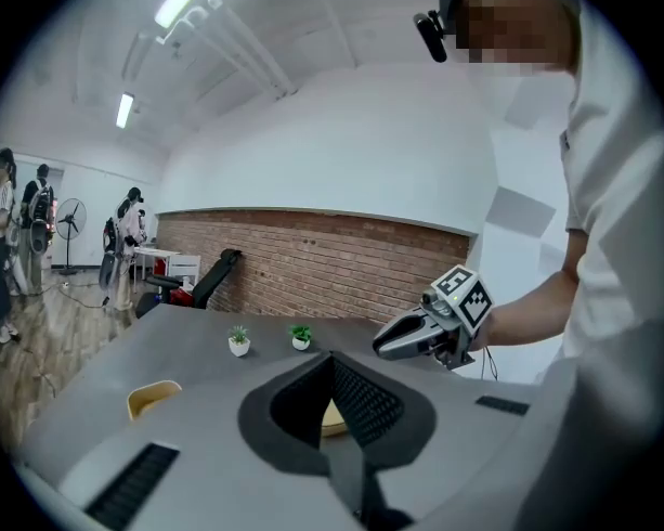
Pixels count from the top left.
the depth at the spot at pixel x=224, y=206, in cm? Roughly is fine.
150 centimeters

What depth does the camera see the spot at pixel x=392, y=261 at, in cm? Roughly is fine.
105 centimeters

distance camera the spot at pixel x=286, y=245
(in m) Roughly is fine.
1.35 meters

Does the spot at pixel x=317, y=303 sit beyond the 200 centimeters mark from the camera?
no

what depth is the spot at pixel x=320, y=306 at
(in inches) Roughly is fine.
48 inches

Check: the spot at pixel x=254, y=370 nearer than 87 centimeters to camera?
yes

